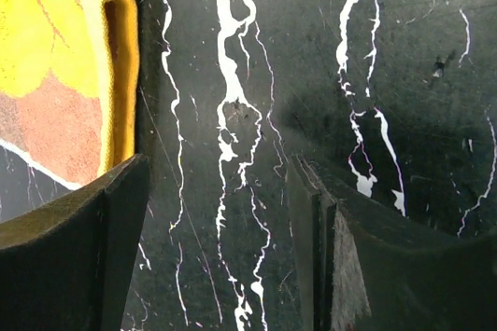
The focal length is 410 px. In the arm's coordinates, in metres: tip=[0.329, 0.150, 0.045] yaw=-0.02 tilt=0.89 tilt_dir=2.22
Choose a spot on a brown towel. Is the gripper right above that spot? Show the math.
Brown towel: at (21, 47)
Spot straight below the gripper: (264, 142)
Offset right in the image ~ -0.177 m
Offset up in the image ~ 0.035 m
Image right, in the arm's axes = (cos(yaw), sin(yaw)) = (cos(-0.02), sin(-0.02)) = (1.000, -0.020)
Image up, in the arm's axes = (-sin(yaw), cos(yaw)) = (0.020, 1.000)
Move = offset right * image right + offset up * image up = -0.177 * (1.000, -0.020) + 0.035 * (0.020, 1.000) = (-0.176, 0.039) m
New position = tip + move = (0.329, 0.150) + (-0.176, 0.039) = (0.153, 0.189) m
Distance to move = sqrt((-0.176)**2 + 0.039**2) = 0.180 m
Lined up (within 0.02 m)? 0.180 >= 0.02, so no
